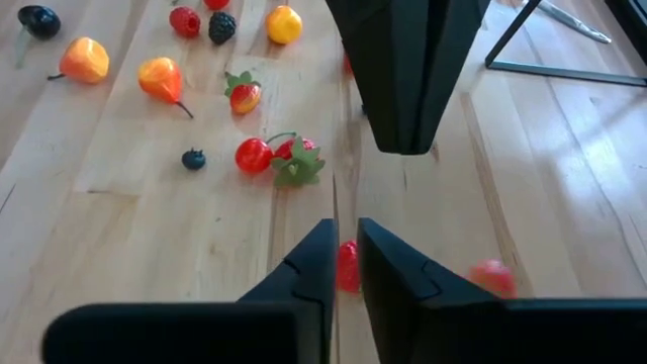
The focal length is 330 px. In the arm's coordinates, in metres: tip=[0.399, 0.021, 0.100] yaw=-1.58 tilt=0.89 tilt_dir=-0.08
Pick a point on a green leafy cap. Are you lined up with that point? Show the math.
Green leafy cap: pixel (294, 160)
Spot straight below the gripper: (321, 300)
Gap right in the picture ≈ -0.020 m
Gap up in the picture ≈ 0.081 m
Picture right, in the arm's axes = (cos(yaw), sin(yaw)) = (cos(-1.58), sin(-1.58)) = (-0.009, -1.000)
Picture up, in the arm's axes = (-sin(yaw), cos(yaw)) = (1.000, -0.009)
Move = gap right × picture right + gap up × picture up = -0.020 × (-0.009, -1.000) + 0.081 × (1.000, -0.009) = (0.081, 0.019) m
New position = tip + move = (0.399, 0.021) + (0.081, 0.019) = (0.480, 0.040) m
Distance to move = √(0.081² + 0.019²) = 0.083 m
Lined up (within 0.02 m)? 0.083 ≥ 0.02, so no
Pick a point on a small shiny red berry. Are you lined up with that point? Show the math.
Small shiny red berry: pixel (348, 265)
Spot straight below the gripper: (321, 300)
Gap right in the picture ≈ 0.016 m
Gap up in the picture ≈ 0.020 m
Picture right, in the arm's axes = (cos(yaw), sin(yaw)) = (cos(-1.58), sin(-1.58)) = (-0.009, -1.000)
Picture up, in the arm's axes = (-sin(yaw), cos(yaw)) = (1.000, -0.009)
Move = gap right × picture right + gap up × picture up = 0.016 × (-0.009, -1.000) + 0.020 × (1.000, -0.009) = (0.020, -0.016) m
New position = tip + move = (0.399, 0.021) + (0.020, -0.016) = (0.419, 0.005) m
Distance to move = √(0.020² + (-0.016)²) = 0.026 m
Lined up (within 0.02 m)? 0.026 ≥ 0.02, so no
